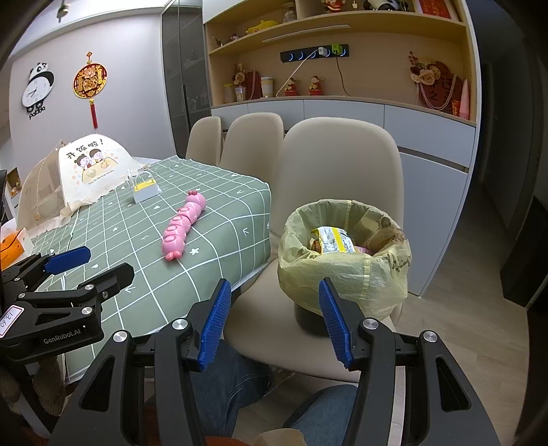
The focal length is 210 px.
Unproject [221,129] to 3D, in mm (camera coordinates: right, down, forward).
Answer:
(-363, -691, 1302)

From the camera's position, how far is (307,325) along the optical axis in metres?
0.508

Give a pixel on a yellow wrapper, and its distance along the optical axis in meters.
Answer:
(334,238), 0.394 meters

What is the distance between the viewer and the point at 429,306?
36.55 inches

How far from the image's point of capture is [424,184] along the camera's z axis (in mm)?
735

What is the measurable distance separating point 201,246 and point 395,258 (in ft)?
0.980

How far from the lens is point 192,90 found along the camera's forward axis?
1.446m

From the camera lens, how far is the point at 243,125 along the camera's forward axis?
1.056 meters

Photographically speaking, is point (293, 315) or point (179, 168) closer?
point (293, 315)

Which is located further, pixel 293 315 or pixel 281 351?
pixel 293 315

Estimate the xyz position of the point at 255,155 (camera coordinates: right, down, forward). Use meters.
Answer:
(-0.095, -0.387, 1.046)

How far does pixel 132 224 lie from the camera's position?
0.336 meters

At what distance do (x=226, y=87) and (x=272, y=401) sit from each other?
6.398 feet

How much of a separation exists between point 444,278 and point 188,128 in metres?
2.425

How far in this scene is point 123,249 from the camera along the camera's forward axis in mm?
272

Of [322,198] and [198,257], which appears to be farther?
[322,198]

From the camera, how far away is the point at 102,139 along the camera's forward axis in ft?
1.813

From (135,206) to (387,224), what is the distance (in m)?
0.547

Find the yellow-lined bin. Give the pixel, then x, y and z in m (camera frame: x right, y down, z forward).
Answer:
[346,271], at (0.103, 0.058, 0.286)
